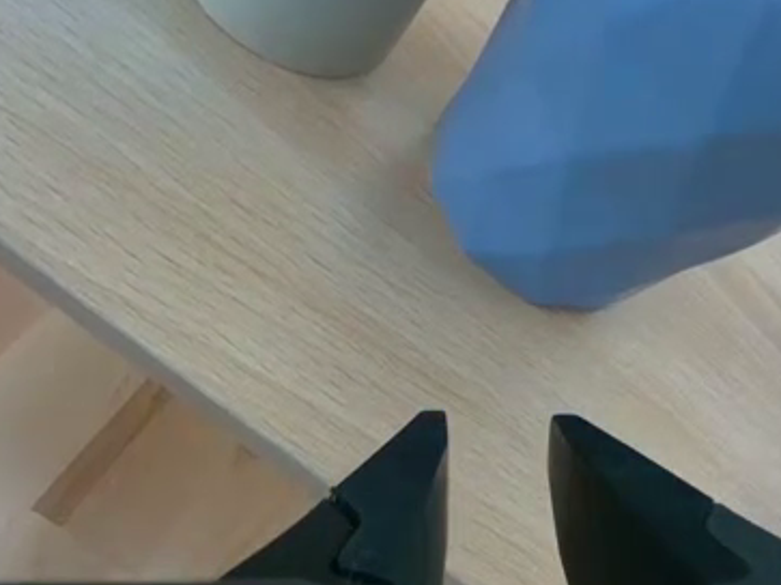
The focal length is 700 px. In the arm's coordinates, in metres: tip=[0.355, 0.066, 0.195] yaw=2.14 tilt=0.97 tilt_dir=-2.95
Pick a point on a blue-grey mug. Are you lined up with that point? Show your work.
Blue-grey mug: pixel (715, 102)
Spot straight below the gripper: (388, 508)
Offset right in the picture ≈ 0.018 m
Offset up in the picture ≈ 0.048 m
Picture right, in the arm's axes = (cos(yaw), sin(yaw)) = (cos(2.14), sin(2.14)) = (-0.539, 0.842)
Picture up, in the arm's axes = (-sin(yaw), cos(yaw)) = (-0.842, -0.539)
Move = offset right * picture right + offset up * picture up = 0.018 * (-0.539, 0.842) + 0.048 * (-0.842, -0.539) = (-0.050, -0.011) m
New position = tip + move = (0.355, 0.066) + (-0.050, -0.011) = (0.305, 0.055) m
Length of the move = sqrt((-0.050)^2 + (-0.011)^2) = 0.051 m
Lined up (within 0.02 m)? 0.051 >= 0.02, so no
